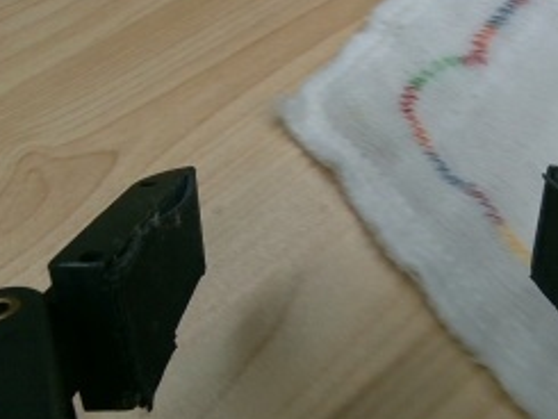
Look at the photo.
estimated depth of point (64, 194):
0.142m
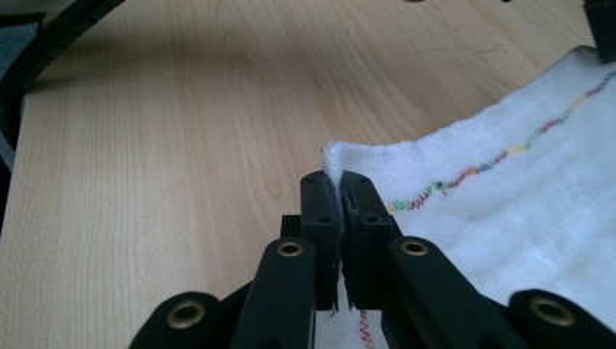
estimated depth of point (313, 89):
0.229m
